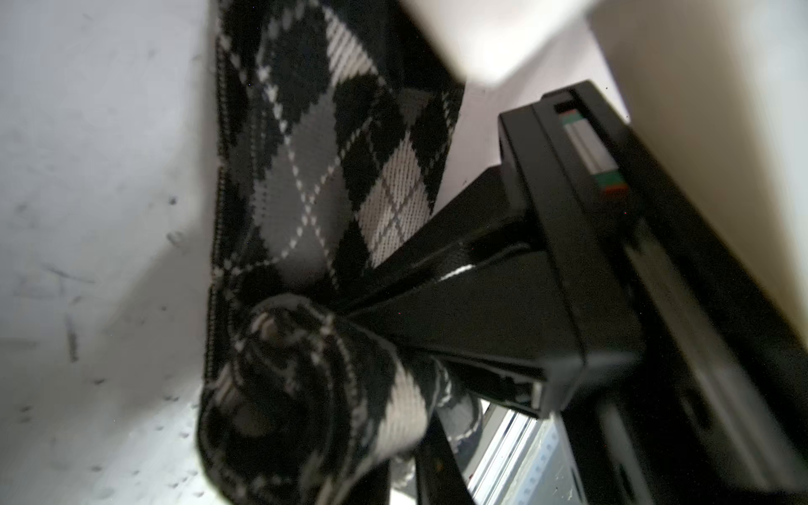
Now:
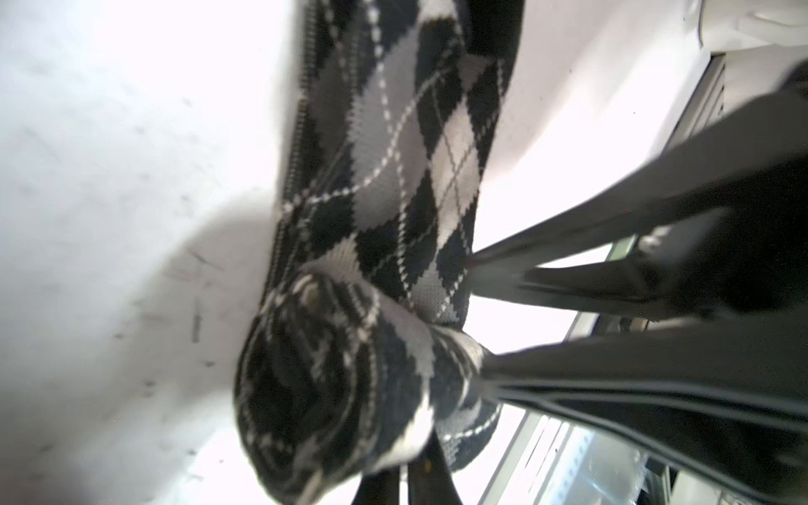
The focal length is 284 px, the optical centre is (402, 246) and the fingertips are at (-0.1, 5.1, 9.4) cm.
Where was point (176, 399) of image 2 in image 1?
[61, 420]
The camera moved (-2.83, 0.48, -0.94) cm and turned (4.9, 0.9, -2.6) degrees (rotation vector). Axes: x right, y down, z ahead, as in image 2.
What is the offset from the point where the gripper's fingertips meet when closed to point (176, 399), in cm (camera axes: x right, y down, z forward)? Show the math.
In image 1: (61, 420)
Lens distortion: small
Corrected for the turn = (61, 420) rotated by (-4.9, -0.9, 2.6) degrees = (21, 442)
Disparity in x = 21 - 176 = -155 px
Pixels from centre = 21 - 402 = -381 px
Depth = (focal length × move right - pixels from centre × move ahead) / disparity = (284 × (-2.83) - (-381) × (-0.94)) / (-155) = (-803.72 - 358.14) / (-155) = -1161.86 / (-155) = 7.5 cm
Right of the camera ≈ -5.9 cm
Down from the camera ≈ 3.8 cm
From the fingertips = (right, down, depth) - fingertips = (-5.9, 3.8, 7.5) - (-0.1, 5.1, 9.4) = (-5.8, -1.3, -1.9) cm
Between the fingers? no
